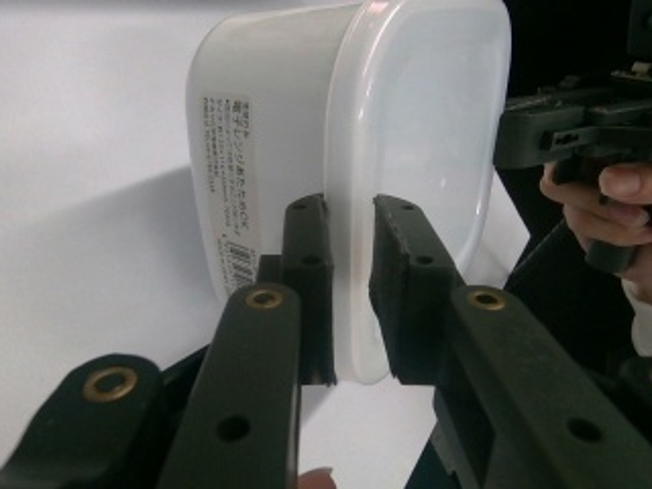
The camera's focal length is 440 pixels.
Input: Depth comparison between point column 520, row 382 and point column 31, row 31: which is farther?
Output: point column 31, row 31
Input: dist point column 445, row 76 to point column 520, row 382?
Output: around 12.7 cm
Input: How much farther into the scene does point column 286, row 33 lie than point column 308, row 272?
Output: around 4.7 cm
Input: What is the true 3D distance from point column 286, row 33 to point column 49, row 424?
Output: around 11.6 cm
